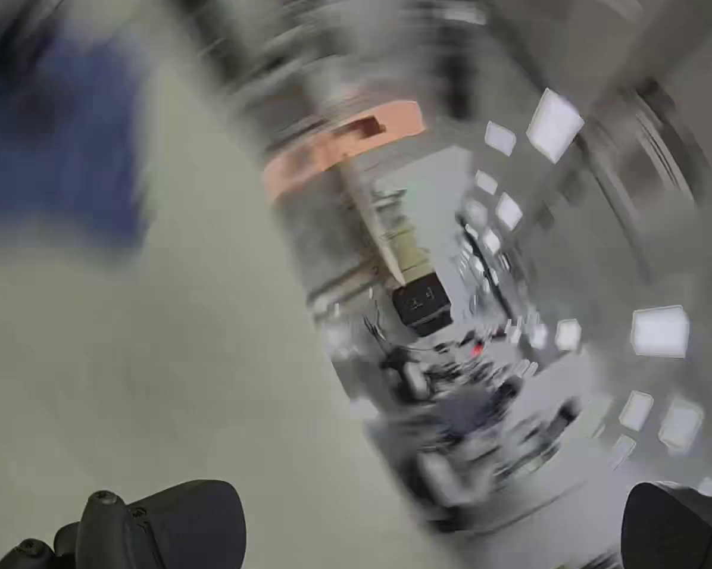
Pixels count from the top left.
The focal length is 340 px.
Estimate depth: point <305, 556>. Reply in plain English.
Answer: 40.2 centimeters, roughly.
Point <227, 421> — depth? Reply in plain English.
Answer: 50.2 centimeters.
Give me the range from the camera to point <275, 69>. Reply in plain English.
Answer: Its depth is about 236.9 centimeters.
